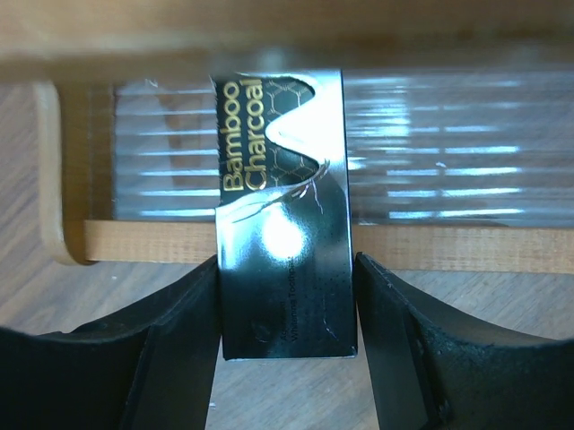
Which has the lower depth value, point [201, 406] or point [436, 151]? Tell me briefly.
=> Point [201, 406] is closest.
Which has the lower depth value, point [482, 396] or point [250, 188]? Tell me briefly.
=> Point [482, 396] is closest.
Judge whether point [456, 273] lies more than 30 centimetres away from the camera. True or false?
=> False.
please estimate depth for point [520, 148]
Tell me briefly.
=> That's 17.0 centimetres.
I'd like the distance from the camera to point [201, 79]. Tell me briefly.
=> I'd estimate 18.0 centimetres.
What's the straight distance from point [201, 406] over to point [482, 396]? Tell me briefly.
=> Just about 8.4 centimetres.
